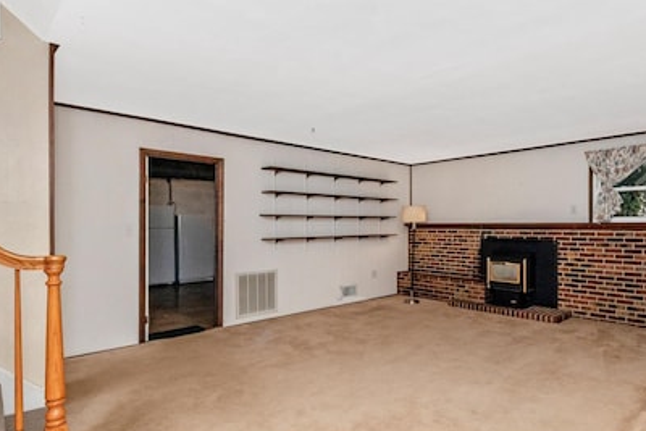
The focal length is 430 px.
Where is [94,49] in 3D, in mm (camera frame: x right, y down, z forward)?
(-1435, -1067, 3039)

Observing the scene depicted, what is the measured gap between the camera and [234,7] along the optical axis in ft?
7.64

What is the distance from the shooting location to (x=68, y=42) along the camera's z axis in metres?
2.95

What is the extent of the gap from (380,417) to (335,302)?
3.78 m

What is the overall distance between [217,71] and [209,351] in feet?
8.34

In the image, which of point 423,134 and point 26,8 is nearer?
point 26,8

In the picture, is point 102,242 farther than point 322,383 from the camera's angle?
Yes

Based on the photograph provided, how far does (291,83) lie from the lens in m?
3.49

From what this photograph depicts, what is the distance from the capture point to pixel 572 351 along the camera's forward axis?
3.76 metres

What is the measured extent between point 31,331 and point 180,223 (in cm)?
708

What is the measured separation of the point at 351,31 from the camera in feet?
8.28

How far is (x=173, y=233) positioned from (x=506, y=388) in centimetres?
801

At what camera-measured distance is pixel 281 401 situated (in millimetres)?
2973

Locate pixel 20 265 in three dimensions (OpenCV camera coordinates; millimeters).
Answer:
(-1221, 209, 1964)

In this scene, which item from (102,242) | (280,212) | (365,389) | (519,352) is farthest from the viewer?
(280,212)

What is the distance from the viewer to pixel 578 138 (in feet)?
16.9

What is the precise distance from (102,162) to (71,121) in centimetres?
43

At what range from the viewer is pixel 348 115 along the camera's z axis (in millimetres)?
4411

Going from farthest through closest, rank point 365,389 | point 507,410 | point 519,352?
point 519,352
point 365,389
point 507,410

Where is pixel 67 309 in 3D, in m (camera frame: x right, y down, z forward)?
(-2.29, 0.86, 4.30)

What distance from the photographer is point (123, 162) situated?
4.69 metres

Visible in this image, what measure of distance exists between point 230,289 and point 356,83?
302 centimetres
